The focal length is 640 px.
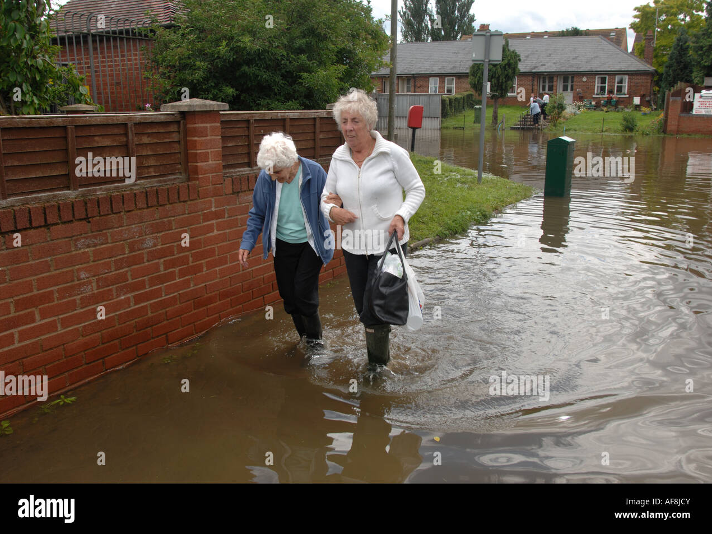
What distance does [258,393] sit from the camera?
4529 mm

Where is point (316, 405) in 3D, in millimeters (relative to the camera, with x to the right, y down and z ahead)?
(-268, 937, 4312)

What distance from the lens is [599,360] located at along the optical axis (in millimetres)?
4986

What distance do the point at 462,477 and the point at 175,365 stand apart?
2.51 meters

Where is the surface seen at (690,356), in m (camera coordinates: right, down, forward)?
(2.64, 0.70, 5.05)

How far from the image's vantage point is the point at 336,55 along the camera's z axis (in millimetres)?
11140

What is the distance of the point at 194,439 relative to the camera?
3841mm

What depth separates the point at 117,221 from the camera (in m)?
4.76

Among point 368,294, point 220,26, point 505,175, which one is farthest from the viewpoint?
point 505,175

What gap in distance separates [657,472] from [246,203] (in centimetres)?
410

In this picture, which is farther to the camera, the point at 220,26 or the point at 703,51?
the point at 703,51

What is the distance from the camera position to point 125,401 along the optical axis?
4339 mm

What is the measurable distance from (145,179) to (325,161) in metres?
2.56

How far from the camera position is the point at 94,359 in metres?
4.62

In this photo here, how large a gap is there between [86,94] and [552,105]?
30156 mm

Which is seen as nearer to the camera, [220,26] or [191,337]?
[191,337]

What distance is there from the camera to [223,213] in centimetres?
580

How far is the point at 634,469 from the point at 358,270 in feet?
6.94

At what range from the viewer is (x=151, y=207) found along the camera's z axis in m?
5.04

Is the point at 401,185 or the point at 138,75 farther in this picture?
the point at 138,75

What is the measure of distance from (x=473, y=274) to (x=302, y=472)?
14.5ft

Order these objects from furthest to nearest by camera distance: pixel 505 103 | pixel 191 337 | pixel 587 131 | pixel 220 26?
pixel 505 103 → pixel 587 131 → pixel 220 26 → pixel 191 337

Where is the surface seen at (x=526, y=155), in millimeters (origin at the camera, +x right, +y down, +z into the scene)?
(5732, -3740, 21471)
